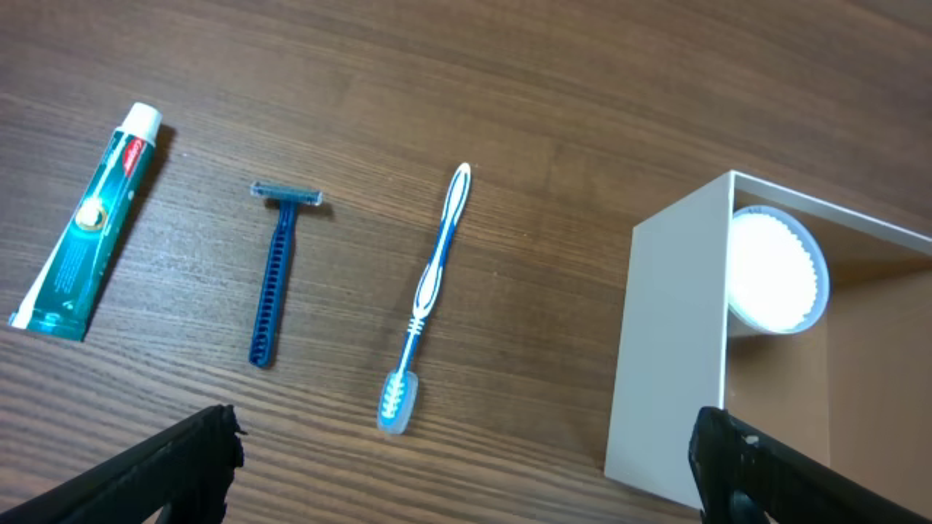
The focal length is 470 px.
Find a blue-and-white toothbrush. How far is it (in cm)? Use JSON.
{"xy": [399, 390], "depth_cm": 27.7}
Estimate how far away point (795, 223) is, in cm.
29.4
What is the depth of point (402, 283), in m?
0.315
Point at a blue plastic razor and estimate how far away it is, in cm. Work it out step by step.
Position in the image: (293, 197)
Edge pixels: (261, 367), (287, 187)
Size in pixels = √((287 - 261)² + (367 - 187)²) = 182 px
Physical size ≈ 11.1 cm
Distance = focal length · physical size / size in pixels = 470 · 11.1 / 182 = 28.7 cm
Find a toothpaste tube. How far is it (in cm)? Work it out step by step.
Position in the image: (53, 312)
Edge pixels: (44, 332), (158, 127)
Size in pixels = √((158 - 44)² + (332 - 127)²) = 235 px
Physical size ≈ 13.4 cm
Distance = focal length · physical size / size in pixels = 470 · 13.4 / 235 = 26.8 cm
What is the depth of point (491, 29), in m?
0.386
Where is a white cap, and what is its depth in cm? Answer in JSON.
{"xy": [143, 117], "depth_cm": 28.6}
